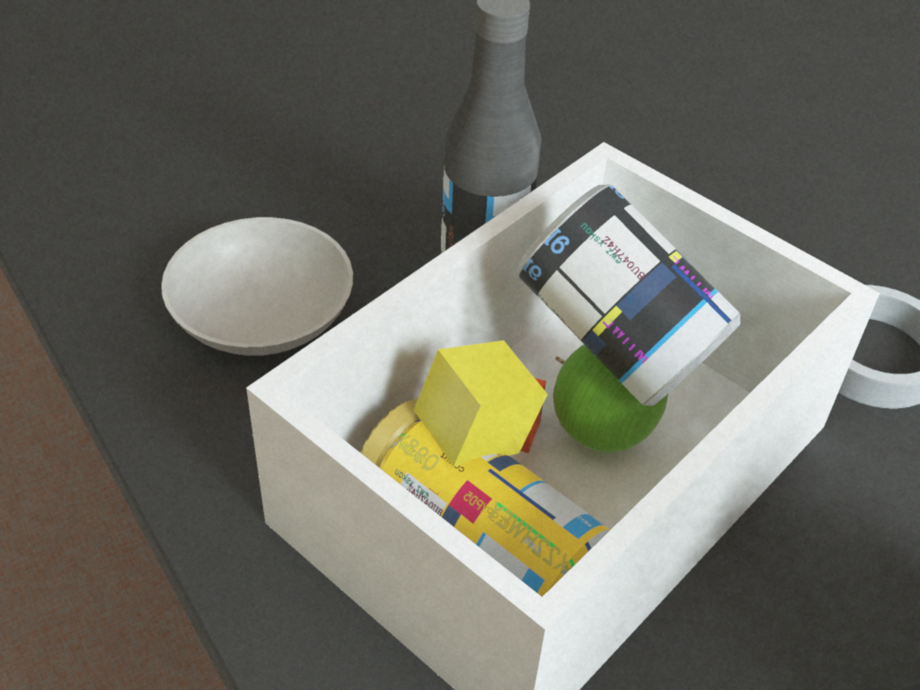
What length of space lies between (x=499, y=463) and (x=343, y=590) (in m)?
0.12

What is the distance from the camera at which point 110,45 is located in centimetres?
102.3

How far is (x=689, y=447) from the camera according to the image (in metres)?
0.73

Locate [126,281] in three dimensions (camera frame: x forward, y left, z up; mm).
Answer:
(817, 236, 45)

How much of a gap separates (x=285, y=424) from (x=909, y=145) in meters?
0.64

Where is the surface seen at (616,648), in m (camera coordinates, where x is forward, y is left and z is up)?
(0.632, -0.086, -0.166)

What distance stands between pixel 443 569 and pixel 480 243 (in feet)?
0.70

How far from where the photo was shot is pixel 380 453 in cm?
64.7

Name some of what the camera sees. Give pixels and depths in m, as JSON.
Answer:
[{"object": "cube", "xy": [479, 401], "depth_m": 0.602}, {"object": "bowl", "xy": [257, 285], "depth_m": 0.814}]

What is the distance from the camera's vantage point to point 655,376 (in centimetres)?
62.2

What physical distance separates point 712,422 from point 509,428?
178 millimetres

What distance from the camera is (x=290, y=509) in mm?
642

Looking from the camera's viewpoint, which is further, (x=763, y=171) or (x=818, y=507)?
(x=763, y=171)

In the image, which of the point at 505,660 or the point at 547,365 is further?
the point at 547,365

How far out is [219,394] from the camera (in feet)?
2.45

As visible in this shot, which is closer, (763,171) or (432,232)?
(432,232)

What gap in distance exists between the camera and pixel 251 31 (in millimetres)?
1047

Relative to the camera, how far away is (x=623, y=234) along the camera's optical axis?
625 mm
